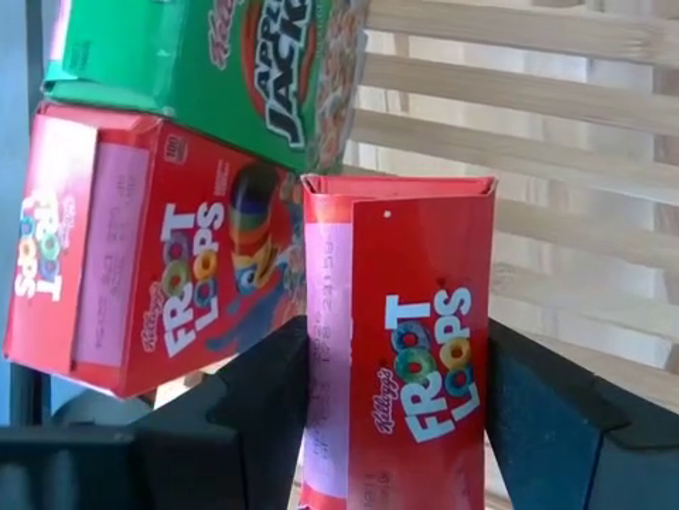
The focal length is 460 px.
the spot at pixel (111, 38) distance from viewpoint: 11.0 centimeters
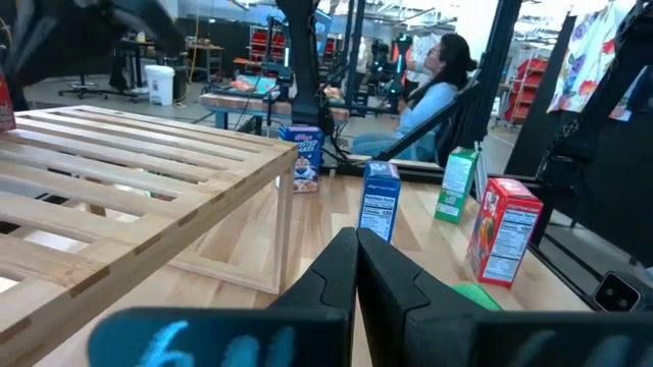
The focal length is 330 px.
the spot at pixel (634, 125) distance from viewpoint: 210.4 centimeters
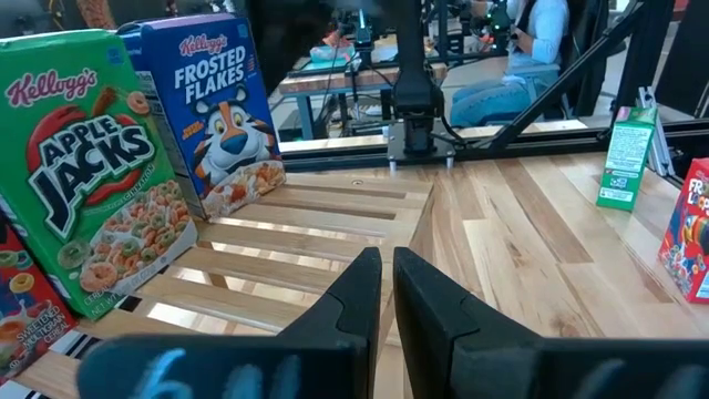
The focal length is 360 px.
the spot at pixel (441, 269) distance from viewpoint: 42.8 centimeters
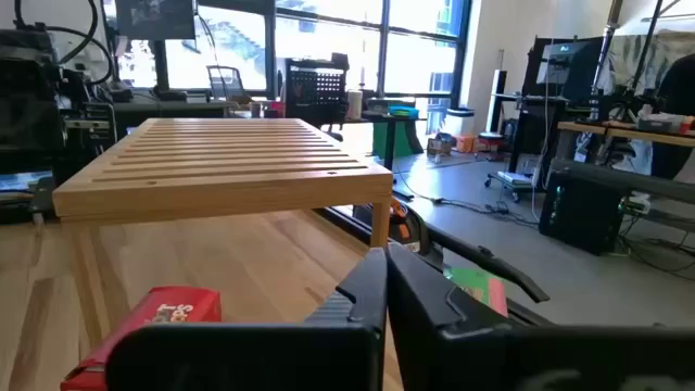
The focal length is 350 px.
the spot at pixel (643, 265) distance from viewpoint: 238.6 centimeters
